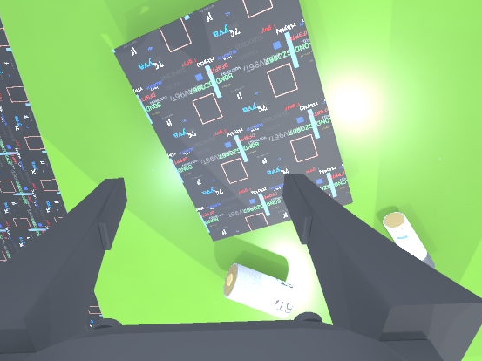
What is the two-direction offset between the gripper axis and the book?
right 2.5 cm, up 0.3 cm
Forward gap along the approach axis between gripper tips and the point at <6, 7>?
roughly 13.8 cm
Fingertips: closer than 29 cm to the battery near <406, 236>? Return a boolean.
true
